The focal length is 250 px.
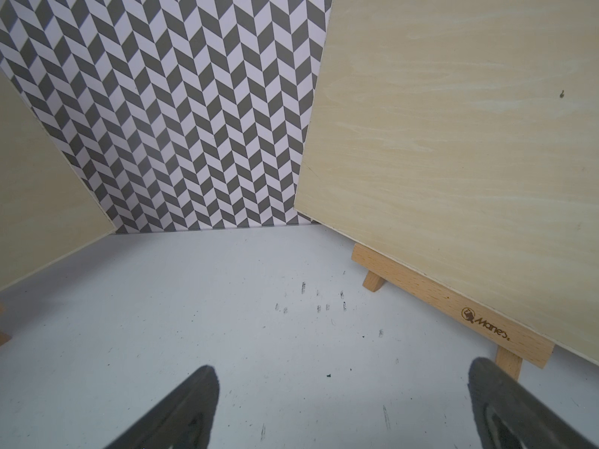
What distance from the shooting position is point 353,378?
21.6 centimetres

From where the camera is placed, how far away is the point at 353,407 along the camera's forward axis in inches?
7.76

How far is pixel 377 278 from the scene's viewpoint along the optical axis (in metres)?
0.299

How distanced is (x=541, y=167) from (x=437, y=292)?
12.8cm

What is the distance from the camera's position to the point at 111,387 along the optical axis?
235 mm

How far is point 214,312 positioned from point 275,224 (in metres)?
0.244

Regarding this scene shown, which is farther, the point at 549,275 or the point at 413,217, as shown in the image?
the point at 413,217

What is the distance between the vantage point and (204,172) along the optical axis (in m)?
0.492

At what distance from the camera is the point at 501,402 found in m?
0.067

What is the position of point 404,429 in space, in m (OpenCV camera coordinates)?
(0.080, 0.145, 0.180)

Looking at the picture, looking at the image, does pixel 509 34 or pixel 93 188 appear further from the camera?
pixel 93 188

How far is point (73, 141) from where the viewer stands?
0.474 meters

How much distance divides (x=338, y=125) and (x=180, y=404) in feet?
1.021

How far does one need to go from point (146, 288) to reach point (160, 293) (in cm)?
2.7

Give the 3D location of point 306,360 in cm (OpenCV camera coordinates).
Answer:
(0.8, 12.1, 23.7)

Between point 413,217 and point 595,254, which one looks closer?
point 595,254

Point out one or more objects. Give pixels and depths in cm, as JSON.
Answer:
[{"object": "thin board", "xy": [493, 156], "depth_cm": 19.6}, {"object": "small wooden easel", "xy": [373, 280], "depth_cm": 30.1}]

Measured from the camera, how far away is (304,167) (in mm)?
385
